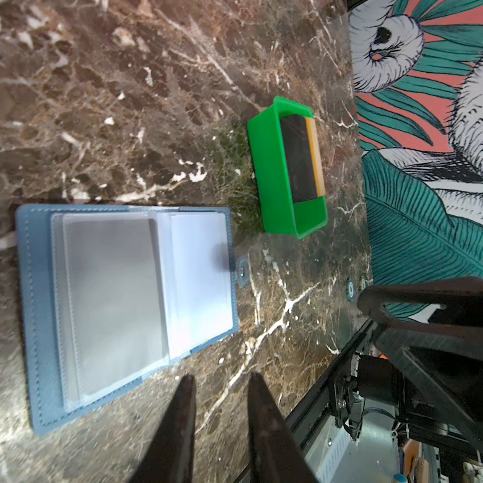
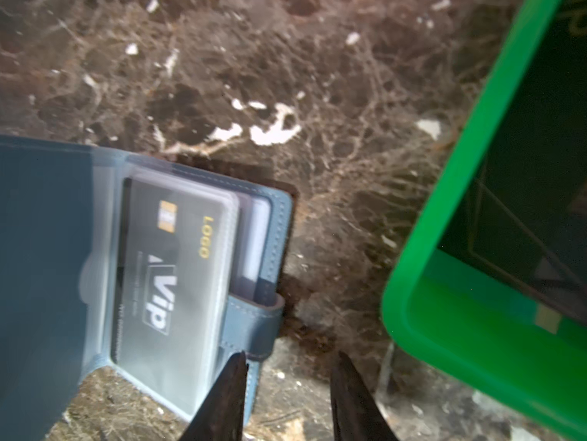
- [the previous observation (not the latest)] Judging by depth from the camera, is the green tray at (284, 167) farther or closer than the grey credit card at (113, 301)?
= farther
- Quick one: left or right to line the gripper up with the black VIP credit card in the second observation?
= left
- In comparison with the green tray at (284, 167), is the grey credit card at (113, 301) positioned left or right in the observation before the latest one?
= left
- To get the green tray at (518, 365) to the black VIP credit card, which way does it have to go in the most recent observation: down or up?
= up
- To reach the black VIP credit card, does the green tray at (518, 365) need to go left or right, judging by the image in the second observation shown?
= left
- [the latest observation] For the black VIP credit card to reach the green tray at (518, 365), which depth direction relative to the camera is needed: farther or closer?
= closer
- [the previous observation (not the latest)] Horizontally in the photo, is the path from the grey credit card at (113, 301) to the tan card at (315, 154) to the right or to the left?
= right
